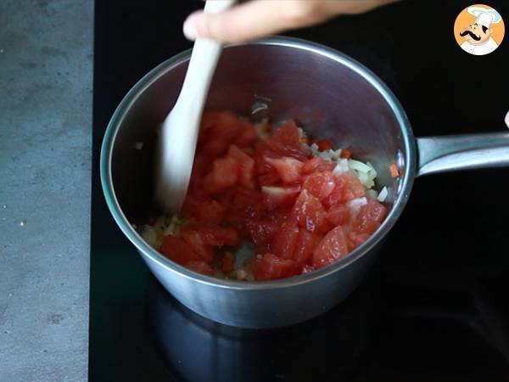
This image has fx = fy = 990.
Is the camera more than 40 cm away from the spot at column 53, row 291? (Y/N)
Y

Say the depth of the cooking pot interior at column 284, row 95. Report lengths in cm.
55.0 cm

From where this photo was taken, how far away is the spot at column 293, row 115? Report lengths in cm.
56.1 cm

